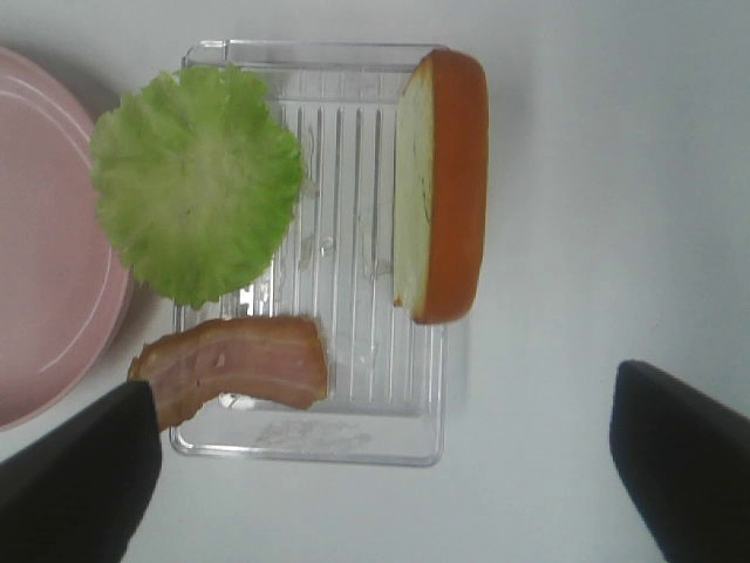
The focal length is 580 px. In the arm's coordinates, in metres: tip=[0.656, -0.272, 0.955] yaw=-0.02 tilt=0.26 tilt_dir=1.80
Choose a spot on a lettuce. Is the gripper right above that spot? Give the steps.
Lettuce: at (196, 181)
Going straight down, the gripper lands at: (389, 271)
Error right in the image ≈ -0.094 m
Error up in the image ≈ 0.049 m
Image right, in the arm's axes = (cos(yaw), sin(yaw)) = (cos(-0.02), sin(-0.02)) = (1.000, -0.020)
Image up, in the arm's axes = (-sin(yaw), cos(yaw)) = (0.020, 1.000)
Move = error right × image right + error up × image up = -0.094 × (1.000, -0.020) + 0.049 × (0.020, 1.000) = (-0.093, 0.051) m
Goal = tip + move = (0.656, -0.272) + (-0.093, 0.051) = (0.563, -0.221) m
Length of the move = √((-0.093)² + 0.051²) = 0.106 m
Lined up (within 0.02 m)? 0.106 ≥ 0.02, so no
